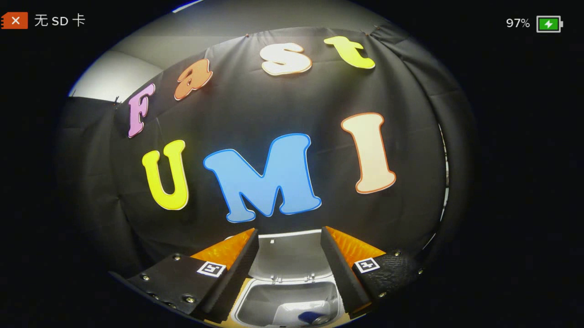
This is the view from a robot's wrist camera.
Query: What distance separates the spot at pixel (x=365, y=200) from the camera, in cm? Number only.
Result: 44.8
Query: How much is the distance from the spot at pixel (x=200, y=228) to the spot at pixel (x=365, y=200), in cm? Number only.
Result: 62.6
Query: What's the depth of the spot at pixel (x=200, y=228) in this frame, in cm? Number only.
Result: 44.7
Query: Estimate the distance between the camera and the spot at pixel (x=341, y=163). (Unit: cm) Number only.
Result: 43.8
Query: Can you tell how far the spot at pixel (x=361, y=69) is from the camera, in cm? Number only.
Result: 42.1
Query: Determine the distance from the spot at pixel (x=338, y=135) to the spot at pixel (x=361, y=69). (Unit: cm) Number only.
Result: 37.2
